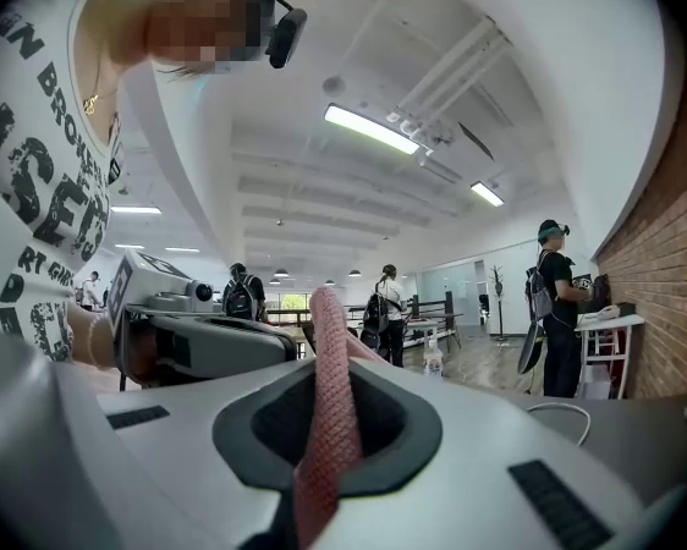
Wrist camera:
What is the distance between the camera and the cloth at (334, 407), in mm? About 73mm.
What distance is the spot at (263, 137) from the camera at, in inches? About 85.4in.
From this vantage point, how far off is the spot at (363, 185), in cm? About 351.1cm.
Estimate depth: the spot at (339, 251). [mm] About 5763mm.
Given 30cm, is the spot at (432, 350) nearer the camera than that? Nope.
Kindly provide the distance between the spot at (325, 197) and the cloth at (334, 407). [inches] About 171.6in.
